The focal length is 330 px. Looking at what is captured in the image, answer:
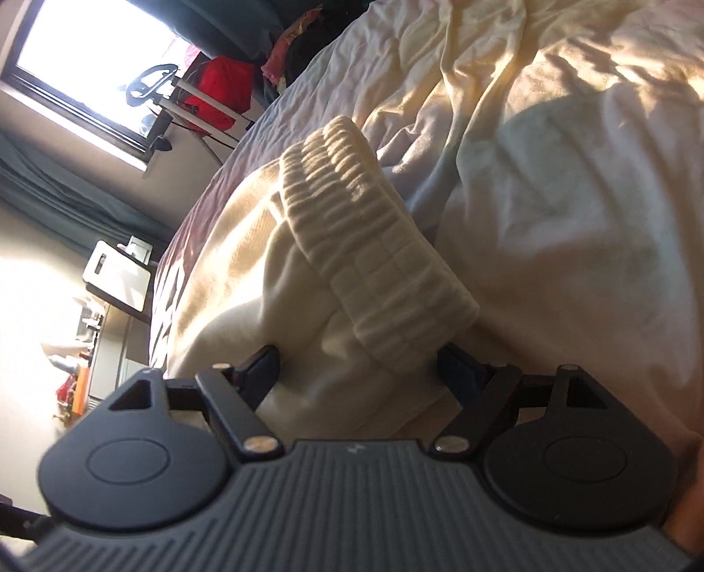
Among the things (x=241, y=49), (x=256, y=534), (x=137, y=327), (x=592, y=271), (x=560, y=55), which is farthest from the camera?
(x=137, y=327)

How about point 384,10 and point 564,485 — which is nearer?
point 564,485

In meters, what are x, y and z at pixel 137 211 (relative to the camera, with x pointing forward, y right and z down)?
(1.639, -1.338, -0.373)

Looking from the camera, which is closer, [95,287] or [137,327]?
[95,287]

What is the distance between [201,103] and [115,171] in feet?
2.88

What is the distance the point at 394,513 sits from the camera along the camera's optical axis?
0.04 m

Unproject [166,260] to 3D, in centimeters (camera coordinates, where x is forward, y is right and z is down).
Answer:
(71.0, -47.4, -3.0)

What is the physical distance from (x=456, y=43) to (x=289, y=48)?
930mm

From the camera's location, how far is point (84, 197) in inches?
56.16

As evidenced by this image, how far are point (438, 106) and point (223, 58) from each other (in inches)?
47.76

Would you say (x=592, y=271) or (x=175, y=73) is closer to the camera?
(x=592, y=271)

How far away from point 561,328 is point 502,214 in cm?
7.6

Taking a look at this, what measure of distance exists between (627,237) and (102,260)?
5.734 feet

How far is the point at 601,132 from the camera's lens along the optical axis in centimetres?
14.4

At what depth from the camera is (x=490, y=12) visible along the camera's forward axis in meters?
0.26

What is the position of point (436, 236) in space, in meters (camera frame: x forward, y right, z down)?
(0.205, 0.050, -0.023)

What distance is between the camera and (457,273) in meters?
0.18

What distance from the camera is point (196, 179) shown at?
1.68m

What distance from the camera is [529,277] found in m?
0.15

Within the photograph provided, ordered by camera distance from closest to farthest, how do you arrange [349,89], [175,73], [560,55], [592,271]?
[592,271] < [560,55] < [349,89] < [175,73]

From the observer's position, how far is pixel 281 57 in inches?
44.51

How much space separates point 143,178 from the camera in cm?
157.5

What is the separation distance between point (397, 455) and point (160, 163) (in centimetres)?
199.5
